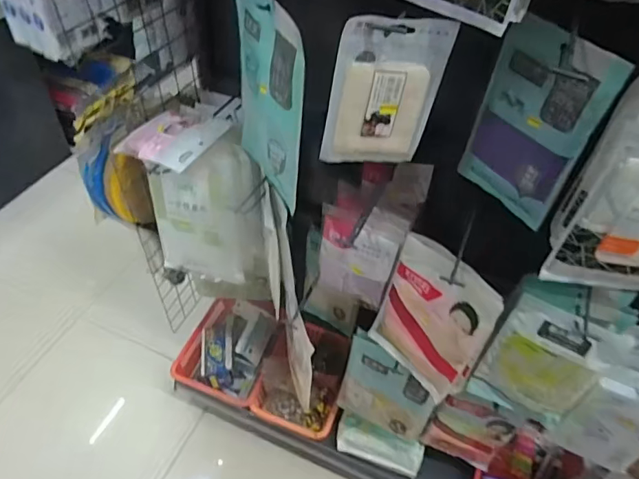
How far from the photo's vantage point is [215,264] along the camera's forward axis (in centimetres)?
102.5

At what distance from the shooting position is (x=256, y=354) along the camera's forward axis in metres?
1.423

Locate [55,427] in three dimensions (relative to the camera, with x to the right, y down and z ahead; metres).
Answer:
(-0.945, 0.673, 1.754)

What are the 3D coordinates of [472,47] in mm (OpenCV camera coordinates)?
(268, -336, 810)

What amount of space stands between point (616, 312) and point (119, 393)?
1.762m

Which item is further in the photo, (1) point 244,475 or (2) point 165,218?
(1) point 244,475

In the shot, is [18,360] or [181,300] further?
[18,360]

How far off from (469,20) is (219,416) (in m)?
1.311

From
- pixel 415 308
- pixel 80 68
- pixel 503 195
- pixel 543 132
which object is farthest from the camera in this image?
pixel 80 68

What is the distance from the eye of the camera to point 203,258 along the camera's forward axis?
1.021 metres

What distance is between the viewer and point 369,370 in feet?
3.538

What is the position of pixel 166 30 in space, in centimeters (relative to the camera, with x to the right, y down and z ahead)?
(-29.8, -40.9, 91.8)

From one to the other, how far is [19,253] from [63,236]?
15.8 centimetres

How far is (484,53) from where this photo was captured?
80.1cm

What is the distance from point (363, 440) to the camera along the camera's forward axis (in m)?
1.281

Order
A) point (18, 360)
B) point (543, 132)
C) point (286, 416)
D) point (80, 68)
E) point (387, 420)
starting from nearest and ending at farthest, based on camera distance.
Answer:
point (543, 132) < point (387, 420) < point (286, 416) < point (18, 360) < point (80, 68)

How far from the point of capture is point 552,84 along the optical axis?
589 millimetres

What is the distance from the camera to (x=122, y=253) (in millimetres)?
1839

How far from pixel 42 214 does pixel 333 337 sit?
1.222 meters

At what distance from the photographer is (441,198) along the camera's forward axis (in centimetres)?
100.0

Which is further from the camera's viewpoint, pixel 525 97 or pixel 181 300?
pixel 181 300

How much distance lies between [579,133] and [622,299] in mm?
329

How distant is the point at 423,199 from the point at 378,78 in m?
0.519
